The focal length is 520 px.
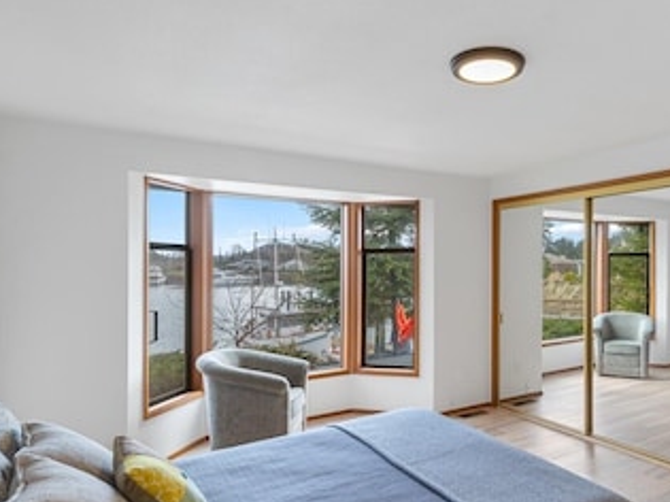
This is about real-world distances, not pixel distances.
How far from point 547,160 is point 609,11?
2687mm

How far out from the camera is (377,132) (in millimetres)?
3520

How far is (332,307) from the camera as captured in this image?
5.31 metres

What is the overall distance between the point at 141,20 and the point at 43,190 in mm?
1941

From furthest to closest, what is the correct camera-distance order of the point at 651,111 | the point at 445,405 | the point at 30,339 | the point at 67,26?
1. the point at 445,405
2. the point at 30,339
3. the point at 651,111
4. the point at 67,26

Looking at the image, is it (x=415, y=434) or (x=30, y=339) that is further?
(x=30, y=339)

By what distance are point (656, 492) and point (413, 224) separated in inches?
122

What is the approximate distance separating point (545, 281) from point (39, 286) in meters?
3.94

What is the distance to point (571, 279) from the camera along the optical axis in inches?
171

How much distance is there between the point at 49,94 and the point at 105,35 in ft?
3.37

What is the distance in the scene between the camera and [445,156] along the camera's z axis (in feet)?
13.6

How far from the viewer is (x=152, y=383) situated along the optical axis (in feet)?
14.3

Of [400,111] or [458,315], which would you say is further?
[458,315]

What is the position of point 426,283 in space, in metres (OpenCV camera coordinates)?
(0.95, 0.32, 4.97)

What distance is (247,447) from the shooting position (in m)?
2.59

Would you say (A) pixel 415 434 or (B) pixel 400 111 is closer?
(A) pixel 415 434

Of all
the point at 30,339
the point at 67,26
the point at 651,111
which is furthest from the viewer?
the point at 30,339

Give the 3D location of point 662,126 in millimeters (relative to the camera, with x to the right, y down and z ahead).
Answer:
(2149, -816, 3029)

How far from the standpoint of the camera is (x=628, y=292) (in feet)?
12.6

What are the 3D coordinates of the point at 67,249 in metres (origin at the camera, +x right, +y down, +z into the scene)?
(-1.60, 0.00, 3.73)

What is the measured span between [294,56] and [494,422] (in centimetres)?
372

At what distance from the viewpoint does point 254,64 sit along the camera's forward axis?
2.46m

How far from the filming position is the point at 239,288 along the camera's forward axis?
16.2 ft
